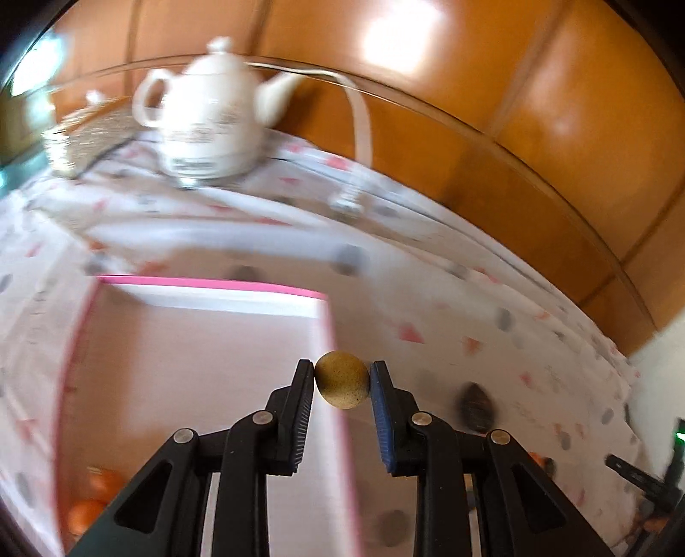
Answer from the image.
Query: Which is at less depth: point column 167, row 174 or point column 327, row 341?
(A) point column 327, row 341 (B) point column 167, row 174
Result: A
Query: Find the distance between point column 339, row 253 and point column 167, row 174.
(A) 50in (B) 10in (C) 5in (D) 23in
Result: B
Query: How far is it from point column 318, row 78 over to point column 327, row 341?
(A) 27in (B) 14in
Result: B
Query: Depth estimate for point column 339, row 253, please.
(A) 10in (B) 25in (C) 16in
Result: A
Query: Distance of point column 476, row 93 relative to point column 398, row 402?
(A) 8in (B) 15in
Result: B
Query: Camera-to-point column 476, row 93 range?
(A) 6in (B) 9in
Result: B
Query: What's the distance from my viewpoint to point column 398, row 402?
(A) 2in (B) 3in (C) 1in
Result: B
